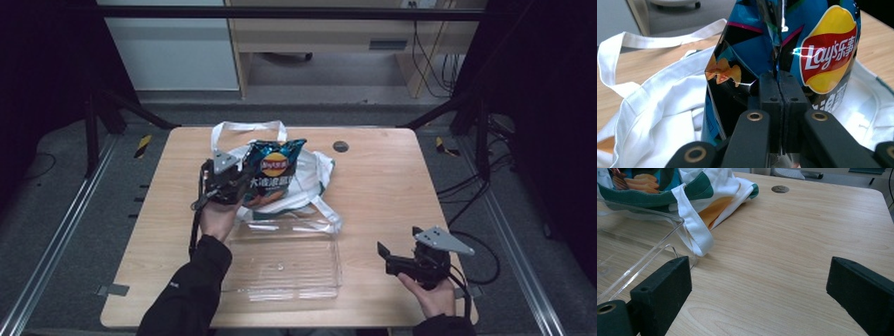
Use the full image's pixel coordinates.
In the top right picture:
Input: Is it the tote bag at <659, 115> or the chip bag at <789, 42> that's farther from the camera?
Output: the tote bag
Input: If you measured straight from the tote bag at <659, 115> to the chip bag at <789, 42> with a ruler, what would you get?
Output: 0.190 m
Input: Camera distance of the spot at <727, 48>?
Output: 0.127 m
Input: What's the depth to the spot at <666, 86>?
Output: 0.251 m
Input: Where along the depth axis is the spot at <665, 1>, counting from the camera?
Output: 1.567 m
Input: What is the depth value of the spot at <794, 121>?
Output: 0.081 m
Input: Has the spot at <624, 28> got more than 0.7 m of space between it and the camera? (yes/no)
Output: yes
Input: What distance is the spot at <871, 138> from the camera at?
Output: 0.181 m
